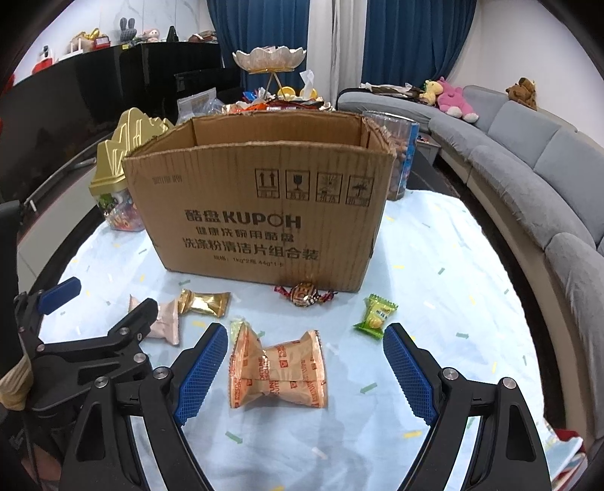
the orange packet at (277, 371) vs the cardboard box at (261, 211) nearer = The orange packet
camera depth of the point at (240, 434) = 141 millimetres
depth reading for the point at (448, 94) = 1504 millimetres
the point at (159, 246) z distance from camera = 221 millimetres
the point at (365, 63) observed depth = 1759 millimetres
